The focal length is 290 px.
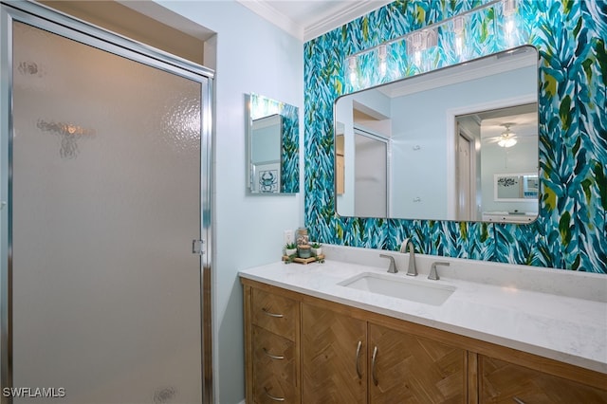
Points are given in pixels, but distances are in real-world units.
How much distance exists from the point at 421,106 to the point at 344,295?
3.88ft

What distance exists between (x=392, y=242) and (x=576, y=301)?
874 millimetres

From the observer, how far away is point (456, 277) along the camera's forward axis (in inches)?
62.6

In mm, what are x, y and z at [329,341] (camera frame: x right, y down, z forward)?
(125, 668, 1404)

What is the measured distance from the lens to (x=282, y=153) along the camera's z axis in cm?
207

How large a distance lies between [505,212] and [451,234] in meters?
0.28

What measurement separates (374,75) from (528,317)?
61.9 inches

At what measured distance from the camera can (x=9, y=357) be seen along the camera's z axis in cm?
109

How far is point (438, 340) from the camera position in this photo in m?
1.09

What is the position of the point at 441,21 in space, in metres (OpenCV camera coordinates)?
(0.78, -1.02, 1.65)

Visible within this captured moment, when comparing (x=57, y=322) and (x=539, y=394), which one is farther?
(x=57, y=322)

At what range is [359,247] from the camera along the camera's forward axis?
200 centimetres

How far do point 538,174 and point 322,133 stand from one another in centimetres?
132

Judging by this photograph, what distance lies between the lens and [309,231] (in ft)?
7.50

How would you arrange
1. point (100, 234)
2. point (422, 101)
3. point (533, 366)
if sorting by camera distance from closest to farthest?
point (533, 366) < point (100, 234) < point (422, 101)

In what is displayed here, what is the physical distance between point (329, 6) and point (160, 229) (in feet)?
5.84

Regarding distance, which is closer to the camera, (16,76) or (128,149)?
(16,76)

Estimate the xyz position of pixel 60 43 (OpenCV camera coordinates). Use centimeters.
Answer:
(-99, -65, 120)

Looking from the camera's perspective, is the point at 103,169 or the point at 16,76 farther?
the point at 103,169

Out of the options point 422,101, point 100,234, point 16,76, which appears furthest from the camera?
point 422,101

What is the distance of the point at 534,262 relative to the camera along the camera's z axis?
140 centimetres

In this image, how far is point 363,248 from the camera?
6.47ft

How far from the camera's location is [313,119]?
88.6 inches
